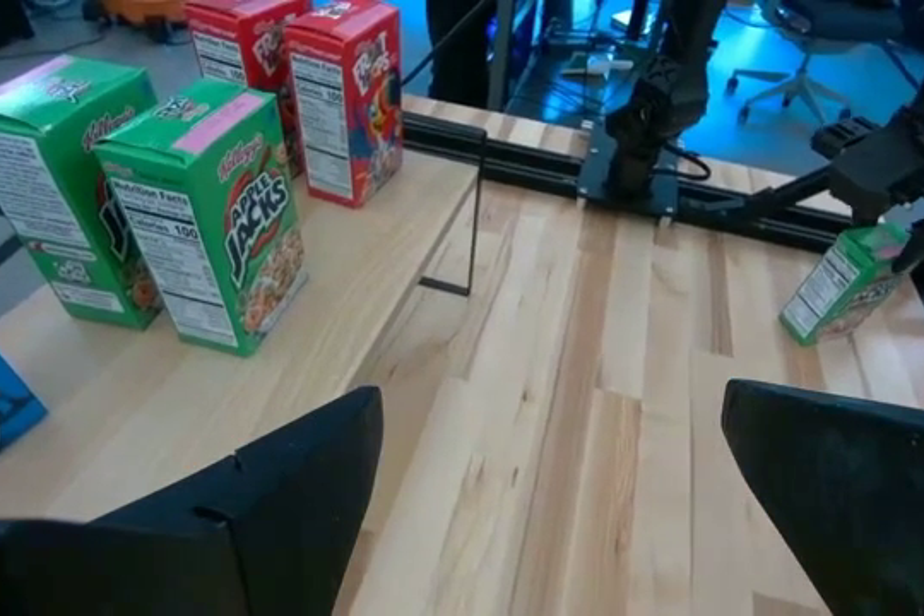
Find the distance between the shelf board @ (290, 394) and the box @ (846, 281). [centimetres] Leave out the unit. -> 50.2
